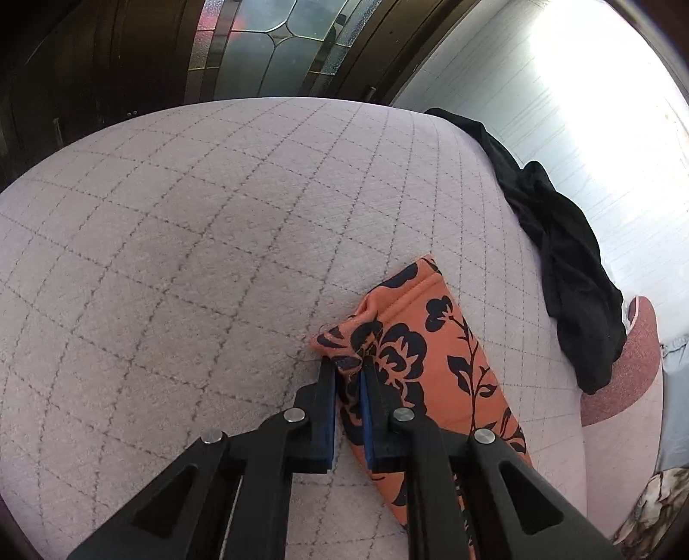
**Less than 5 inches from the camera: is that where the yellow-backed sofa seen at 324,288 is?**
Not in view.

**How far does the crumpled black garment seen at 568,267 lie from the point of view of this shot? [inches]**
10.1 inches.

